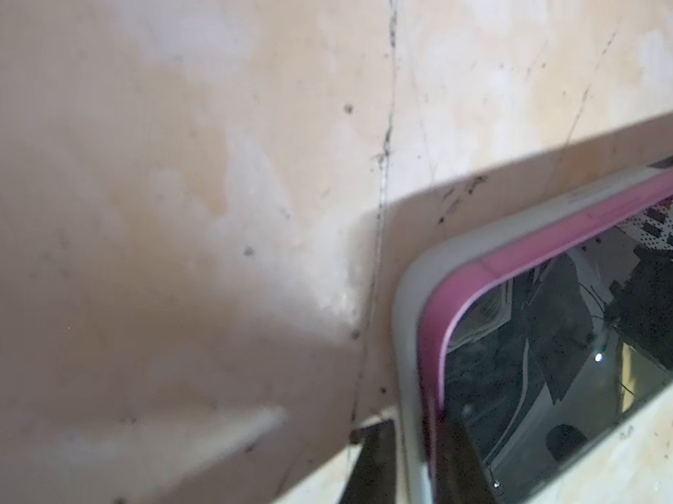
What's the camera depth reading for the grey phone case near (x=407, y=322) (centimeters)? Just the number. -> 9.6
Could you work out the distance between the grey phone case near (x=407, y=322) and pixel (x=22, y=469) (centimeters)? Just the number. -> 6.4
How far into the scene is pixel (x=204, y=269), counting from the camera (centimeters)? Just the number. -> 8.5
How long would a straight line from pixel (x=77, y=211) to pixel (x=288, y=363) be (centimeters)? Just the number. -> 4.4
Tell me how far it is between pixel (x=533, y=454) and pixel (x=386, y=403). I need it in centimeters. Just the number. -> 4.0
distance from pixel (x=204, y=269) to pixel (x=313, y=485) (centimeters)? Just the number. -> 5.2
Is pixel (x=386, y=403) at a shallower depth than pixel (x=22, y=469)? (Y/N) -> N.
